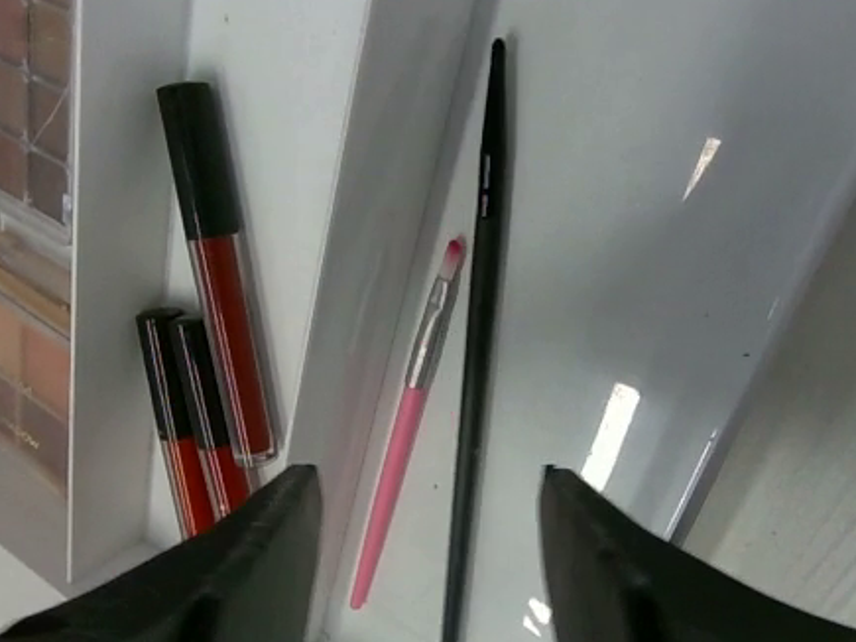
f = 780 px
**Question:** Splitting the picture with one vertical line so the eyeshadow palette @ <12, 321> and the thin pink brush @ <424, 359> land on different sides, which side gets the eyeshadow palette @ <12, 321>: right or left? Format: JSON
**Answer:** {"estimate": "left"}

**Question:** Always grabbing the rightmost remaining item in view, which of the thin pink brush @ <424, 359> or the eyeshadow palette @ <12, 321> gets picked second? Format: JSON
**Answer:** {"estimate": "the eyeshadow palette"}

